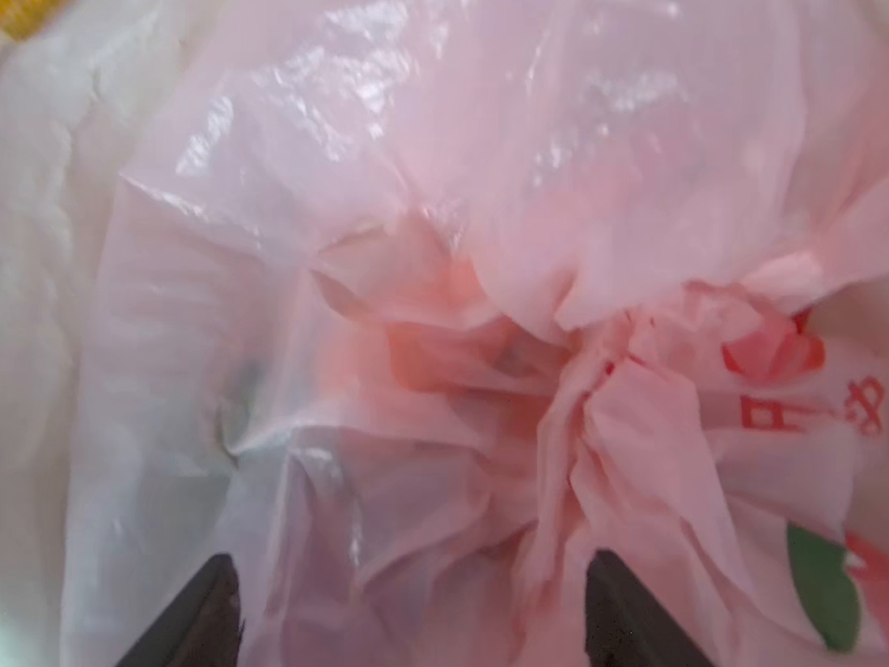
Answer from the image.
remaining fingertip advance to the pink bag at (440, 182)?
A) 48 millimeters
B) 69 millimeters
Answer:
B
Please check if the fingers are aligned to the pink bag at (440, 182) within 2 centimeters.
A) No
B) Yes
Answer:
A
